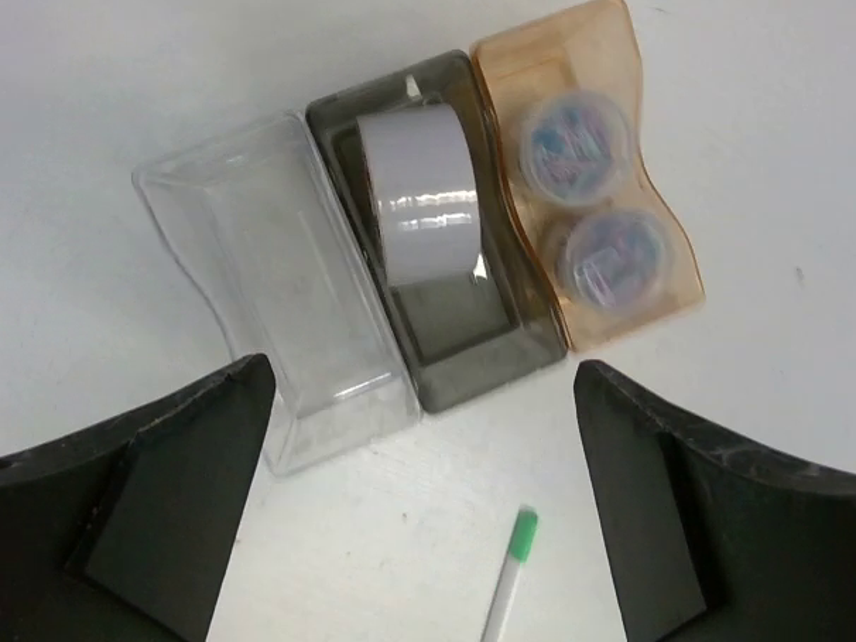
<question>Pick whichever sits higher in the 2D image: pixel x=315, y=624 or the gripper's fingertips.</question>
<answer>The gripper's fingertips.</answer>
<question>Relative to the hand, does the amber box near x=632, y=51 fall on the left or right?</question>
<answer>Right.</answer>
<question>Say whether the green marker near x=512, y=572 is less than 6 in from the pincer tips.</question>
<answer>No.</answer>
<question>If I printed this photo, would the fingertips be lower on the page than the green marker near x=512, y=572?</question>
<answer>No.</answer>
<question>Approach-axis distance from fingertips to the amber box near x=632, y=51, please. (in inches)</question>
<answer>Roughly 7.4 in.</answer>
